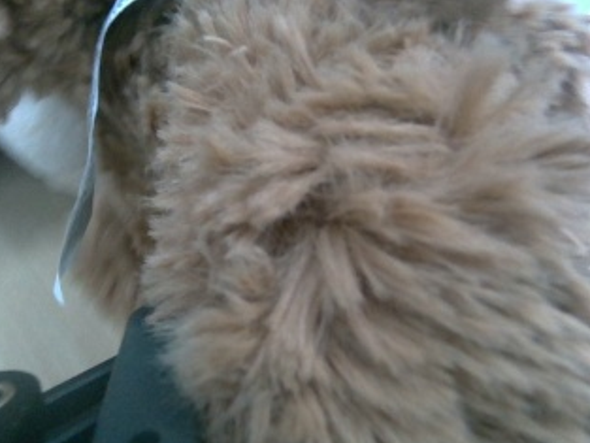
camera range to the spot at (159,366) = 6.5cm.
camera range to the spot at (338,342) = 6.0cm.
camera range to the spot at (149,398) = 6.1cm.
camera range to the spot at (0,362) = 14.5cm.
